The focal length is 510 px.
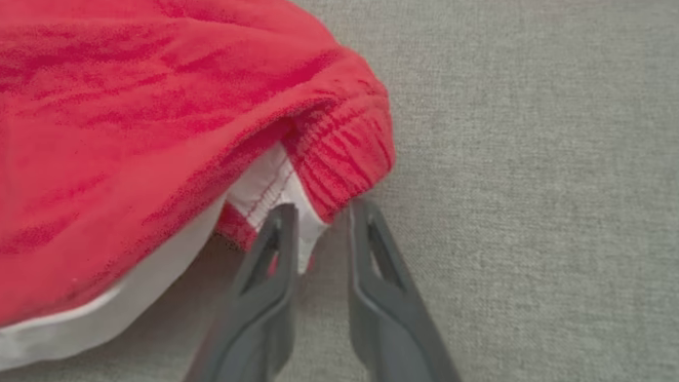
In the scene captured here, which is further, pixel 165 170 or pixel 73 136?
pixel 73 136

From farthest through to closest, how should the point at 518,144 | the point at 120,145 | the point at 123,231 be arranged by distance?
the point at 518,144, the point at 120,145, the point at 123,231

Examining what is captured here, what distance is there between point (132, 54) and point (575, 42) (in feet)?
0.519

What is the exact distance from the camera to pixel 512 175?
163 millimetres

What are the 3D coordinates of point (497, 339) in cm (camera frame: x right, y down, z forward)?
(4.1, 3.9, 13.7)

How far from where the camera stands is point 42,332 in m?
0.128

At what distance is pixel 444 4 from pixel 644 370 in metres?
0.156

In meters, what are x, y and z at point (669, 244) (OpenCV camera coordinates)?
(0.091, 0.015, 0.144)

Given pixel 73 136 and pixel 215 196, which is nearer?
pixel 215 196

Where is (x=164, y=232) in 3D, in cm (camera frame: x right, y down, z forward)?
(-4.3, 1.0, 12.2)

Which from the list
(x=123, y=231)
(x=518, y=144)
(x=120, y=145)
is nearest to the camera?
(x=123, y=231)

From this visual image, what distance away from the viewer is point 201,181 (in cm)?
12.1

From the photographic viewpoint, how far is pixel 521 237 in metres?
0.151

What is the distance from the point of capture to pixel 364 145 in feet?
0.394

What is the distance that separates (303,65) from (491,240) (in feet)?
0.245

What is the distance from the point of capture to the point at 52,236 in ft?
0.438

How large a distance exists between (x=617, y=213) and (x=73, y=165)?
0.520 ft

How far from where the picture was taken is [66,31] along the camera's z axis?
15.2 cm

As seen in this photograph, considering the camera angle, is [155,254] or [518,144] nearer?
[155,254]

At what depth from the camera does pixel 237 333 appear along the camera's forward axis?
0.242 ft

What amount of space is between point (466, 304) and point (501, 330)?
0.011 meters

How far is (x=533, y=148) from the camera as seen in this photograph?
16.7cm
